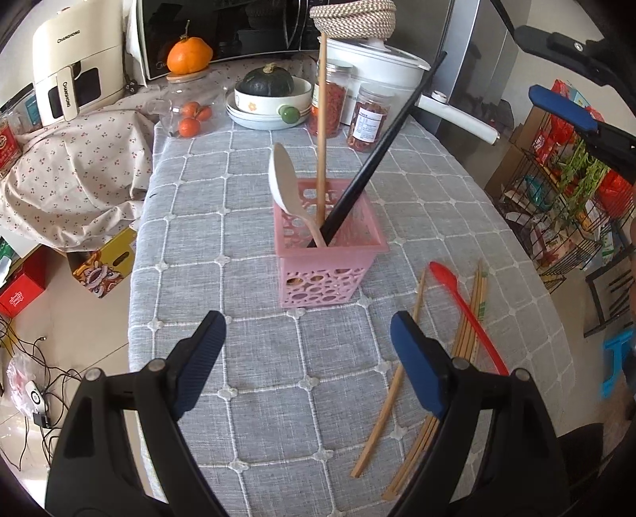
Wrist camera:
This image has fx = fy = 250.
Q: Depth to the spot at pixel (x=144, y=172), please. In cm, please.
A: 43.3
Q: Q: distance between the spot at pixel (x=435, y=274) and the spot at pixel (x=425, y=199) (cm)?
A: 14.2
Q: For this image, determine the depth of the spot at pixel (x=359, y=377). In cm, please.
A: 19.6
